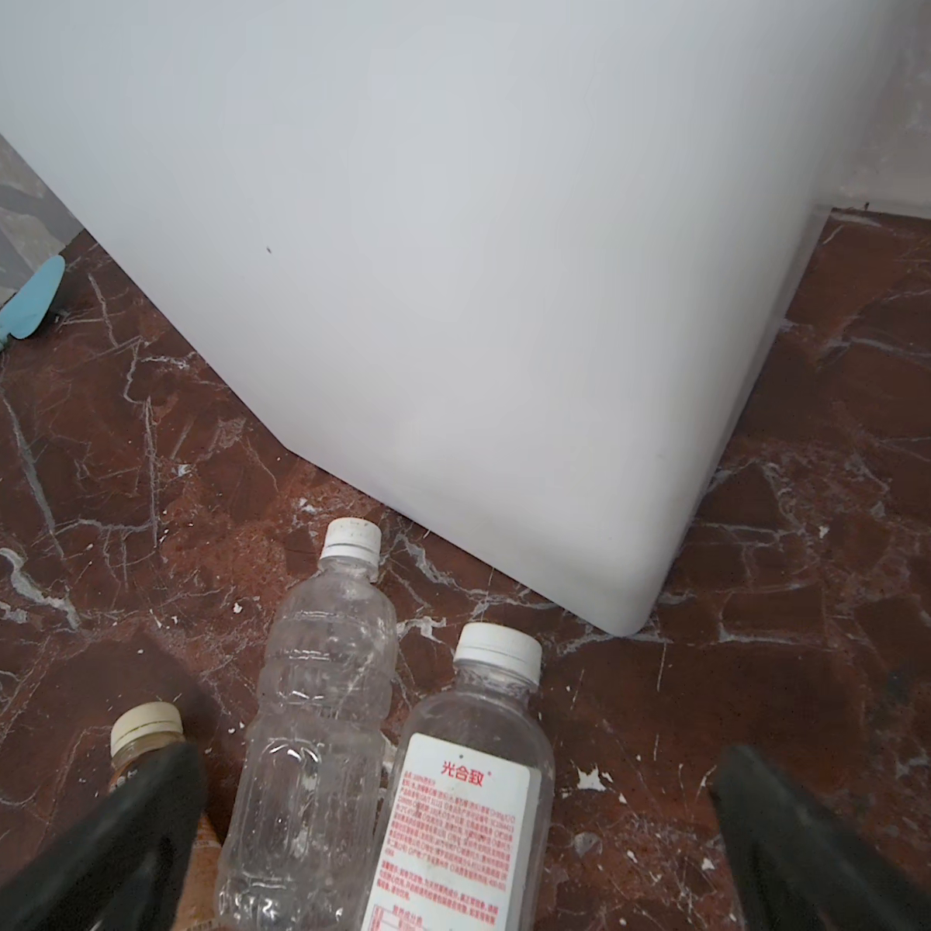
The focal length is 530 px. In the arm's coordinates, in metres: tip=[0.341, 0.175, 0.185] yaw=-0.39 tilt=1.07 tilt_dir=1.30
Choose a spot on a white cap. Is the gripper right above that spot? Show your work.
White cap: pixel (494, 645)
Spot straight below the gripper: (522, 806)
Offset right in the image ≈ -0.007 m
Offset up in the image ≈ 0.057 m
Image right, in the arm's axes = (cos(yaw), sin(yaw)) = (cos(-0.39), sin(-0.39)) = (0.925, -0.380)
Image up, in the arm's axes = (-sin(yaw), cos(yaw)) = (0.380, 0.925)
Move = offset right × image right + offset up × image up = -0.007 × (0.925, -0.380) + 0.057 × (0.380, 0.925) = (0.015, 0.055) m
New position = tip + move = (0.341, 0.175) + (0.015, 0.055) = (0.356, 0.230) m
Distance to move = √(0.015² + 0.055²) = 0.057 m
Lined up (within 0.02 m)? 0.057 ≥ 0.02, so no
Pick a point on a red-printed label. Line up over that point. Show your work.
Red-printed label: pixel (452, 861)
Spot straight below the gripper: (522, 806)
Offset right in the image ≈ -0.027 m
Offset up in the image ≈ -0.016 m
Image right, in the arm's axes = (cos(yaw), sin(yaw)) = (cos(-0.39), sin(-0.39)) = (0.925, -0.380)
Image up, in the arm's axes = (-sin(yaw), cos(yaw)) = (0.380, 0.925)
Move = offset right × image right + offset up × image up = -0.027 × (0.925, -0.380) + (-0.016) × (0.380, 0.925) = (-0.031, -0.005) m
New position = tip + move = (0.341, 0.175) + (-0.031, -0.005) = (0.310, 0.170) m
Distance to move = √((-0.031)² + (-0.005)²) = 0.031 m
Lined up to begin with (within 0.02 m)? 0.031 ≥ 0.02, so no
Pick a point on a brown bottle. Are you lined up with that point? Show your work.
Brown bottle: pixel (147, 728)
Spot straight below the gripper: (522, 806)
Offset right in the image ≈ -0.188 m
Offset up in the image ≈ 0.036 m
Image right, in the arm's axes = (cos(yaw), sin(yaw)) = (cos(-0.39), sin(-0.39)) = (0.925, -0.380)
Image up, in the arm's axes = (-sin(yaw), cos(yaw)) = (0.380, 0.925)
Move = offset right × image right + offset up × image up = -0.188 × (0.925, -0.380) + 0.036 × (0.380, 0.925) = (-0.160, 0.105) m
New position = tip + move = (0.341, 0.175) + (-0.160, 0.105) = (0.181, 0.280) m
Distance to move = √((-0.160)² + 0.105²) = 0.191 m
Lined up (within 0.02 m)? 0.191 ≥ 0.02, so no
